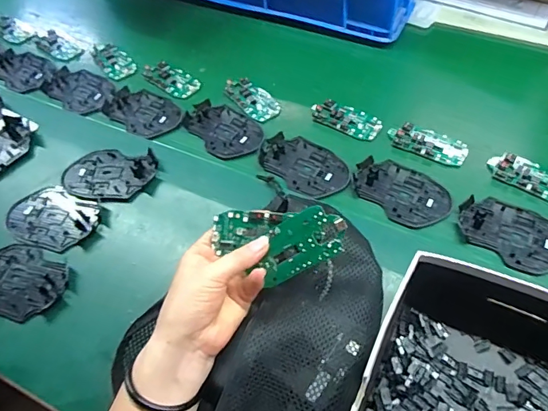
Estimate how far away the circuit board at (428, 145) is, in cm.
55.4
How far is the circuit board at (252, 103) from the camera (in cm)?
61.5
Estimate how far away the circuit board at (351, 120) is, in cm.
58.4
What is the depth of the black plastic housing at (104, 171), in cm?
54.0
